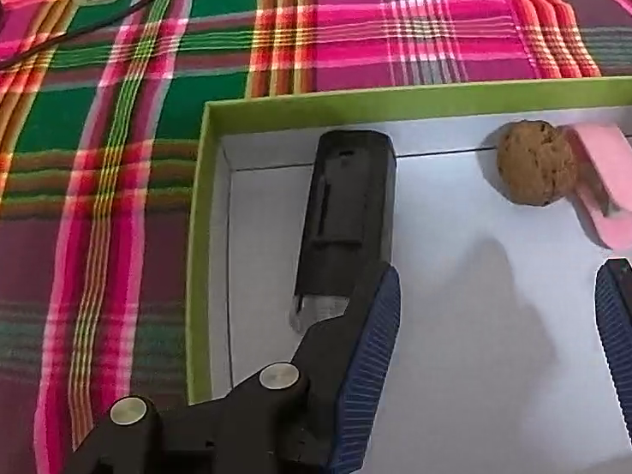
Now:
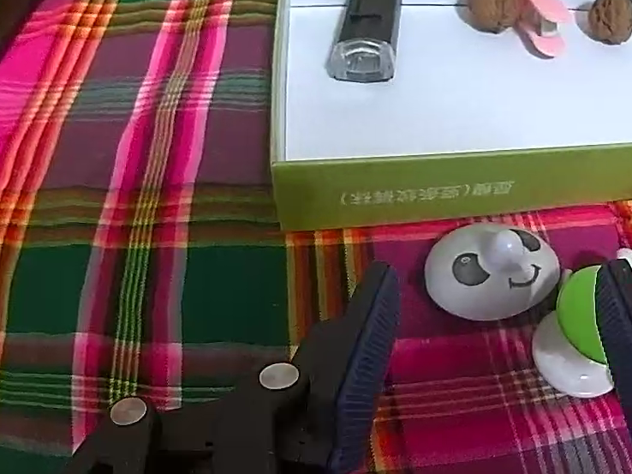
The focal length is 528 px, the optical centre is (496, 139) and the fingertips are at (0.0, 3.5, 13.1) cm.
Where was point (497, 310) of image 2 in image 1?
out of view
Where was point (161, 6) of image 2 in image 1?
[64, 163]
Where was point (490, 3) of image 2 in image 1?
[533, 175]
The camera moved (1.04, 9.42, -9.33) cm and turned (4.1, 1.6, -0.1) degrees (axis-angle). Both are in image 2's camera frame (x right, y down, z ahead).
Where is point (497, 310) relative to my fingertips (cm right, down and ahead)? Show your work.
Match in image 1: out of view, so can't triangulate
Depth by eye ≈ 15.2 cm
Right of the camera ≈ 0.0 cm
Down from the camera ≈ 5.1 cm
From the fingertips = (right, down, depth) − fingertips = (0.0, 5.1, 15.2) − (0.0, 3.5, 13.1) = (0.0, 1.6, 2.1) cm
If I closed now, would that point be between the fingertips? no
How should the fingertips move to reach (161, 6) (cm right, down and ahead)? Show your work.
Match in image 1: (64, 163)
Lens distortion: too large to triangulate
Depth by eye ≈ 24.5 cm
Right of the camera ≈ -18.7 cm
Down from the camera ≈ -7.4 cm
From the fingertips = (right, down, depth) − fingertips = (-18.7, -7.4, 24.5) − (0.0, 3.5, 13.1) = (-18.7, -10.9, 11.4) cm
If I closed now, would that point be between the fingertips? no
